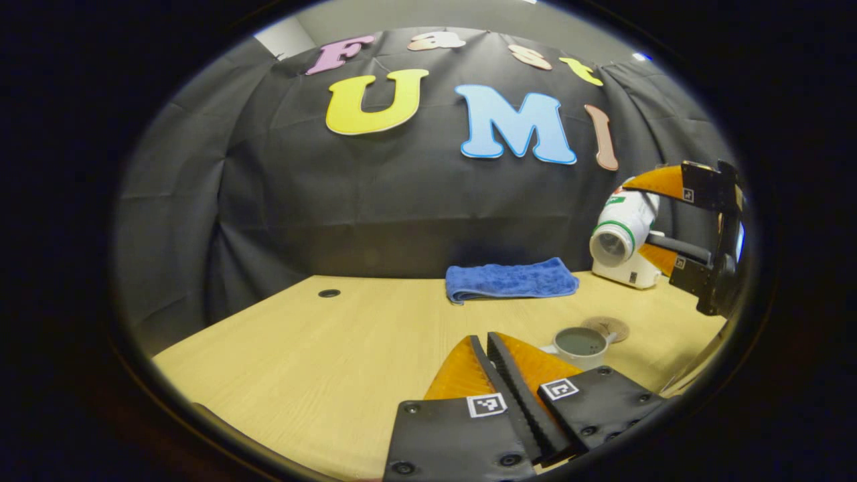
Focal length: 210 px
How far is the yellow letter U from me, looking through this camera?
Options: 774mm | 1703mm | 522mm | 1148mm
522mm
